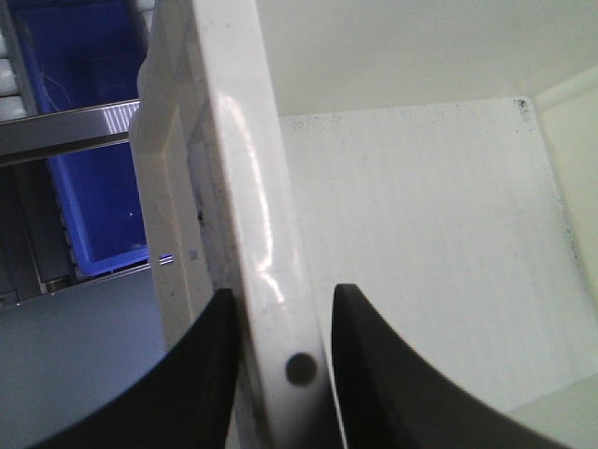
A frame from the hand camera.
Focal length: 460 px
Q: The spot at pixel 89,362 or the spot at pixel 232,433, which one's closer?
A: spot at pixel 232,433
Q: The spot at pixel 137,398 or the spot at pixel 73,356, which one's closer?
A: spot at pixel 137,398
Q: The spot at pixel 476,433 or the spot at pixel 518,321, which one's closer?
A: spot at pixel 476,433
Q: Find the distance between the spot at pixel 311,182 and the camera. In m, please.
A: 0.324
